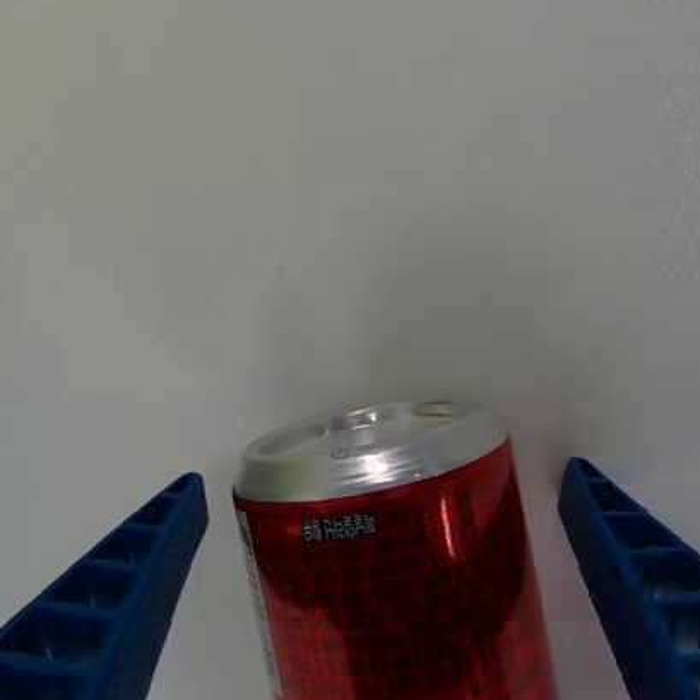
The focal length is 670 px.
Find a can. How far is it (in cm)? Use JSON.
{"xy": [397, 606], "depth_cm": 10.0}
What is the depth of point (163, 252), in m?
0.173
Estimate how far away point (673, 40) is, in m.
0.123
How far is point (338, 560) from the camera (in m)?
0.101
